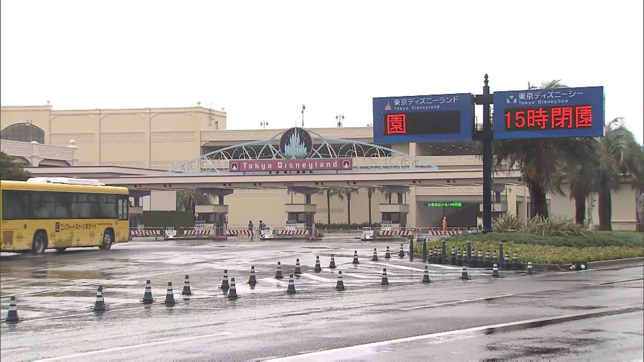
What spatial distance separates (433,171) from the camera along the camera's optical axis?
194 feet

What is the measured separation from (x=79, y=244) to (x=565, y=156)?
2406cm

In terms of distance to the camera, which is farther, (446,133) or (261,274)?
(446,133)

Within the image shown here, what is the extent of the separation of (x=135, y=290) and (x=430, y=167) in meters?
44.5

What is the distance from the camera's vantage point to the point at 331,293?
20.5 metres

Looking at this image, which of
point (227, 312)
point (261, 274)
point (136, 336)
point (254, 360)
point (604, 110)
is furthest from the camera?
point (604, 110)

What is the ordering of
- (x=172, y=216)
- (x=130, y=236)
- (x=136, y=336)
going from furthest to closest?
1. (x=172, y=216)
2. (x=130, y=236)
3. (x=136, y=336)

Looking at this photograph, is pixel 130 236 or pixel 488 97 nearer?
pixel 488 97

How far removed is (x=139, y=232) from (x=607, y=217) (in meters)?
35.7

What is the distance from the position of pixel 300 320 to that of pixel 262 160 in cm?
4775

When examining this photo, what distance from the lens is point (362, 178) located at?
61.2 metres

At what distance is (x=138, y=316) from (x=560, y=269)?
1724cm

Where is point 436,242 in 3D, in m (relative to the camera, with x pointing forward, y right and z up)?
(36.25, 5.35, -2.90)

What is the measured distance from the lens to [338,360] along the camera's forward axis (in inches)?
420

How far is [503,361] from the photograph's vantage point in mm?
10422

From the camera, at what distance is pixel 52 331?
46.0 ft

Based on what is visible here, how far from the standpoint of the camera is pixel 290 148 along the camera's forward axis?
6291 centimetres

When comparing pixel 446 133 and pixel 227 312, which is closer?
pixel 227 312

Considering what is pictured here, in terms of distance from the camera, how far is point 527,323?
552 inches

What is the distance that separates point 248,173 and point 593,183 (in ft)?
94.8

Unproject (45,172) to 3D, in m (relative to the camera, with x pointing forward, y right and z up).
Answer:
(65.69, -23.43, 0.73)

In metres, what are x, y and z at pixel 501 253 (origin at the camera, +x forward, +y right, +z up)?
(28.38, 6.59, -2.65)

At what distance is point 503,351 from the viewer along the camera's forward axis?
1119 cm
